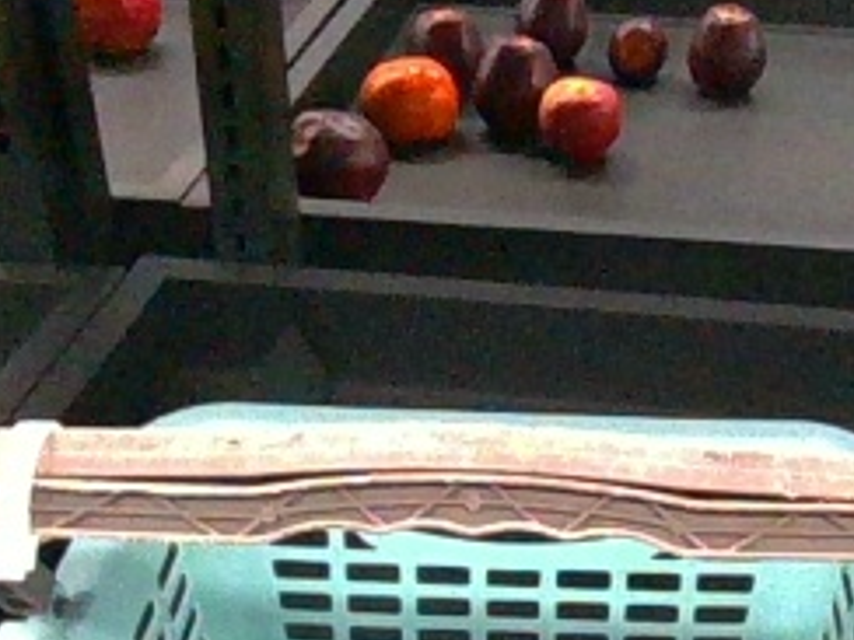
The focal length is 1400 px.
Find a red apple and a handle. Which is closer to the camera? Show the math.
Red apple: pixel (582, 113), depth ≈ 122.4 cm
Handle: pixel (68, 480), depth ≈ 30.6 cm
Compare the depths: 30.6 < 122.4
Closer to the camera: handle
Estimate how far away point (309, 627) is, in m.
0.56
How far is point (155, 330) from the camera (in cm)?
86.5
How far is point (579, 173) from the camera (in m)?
1.24
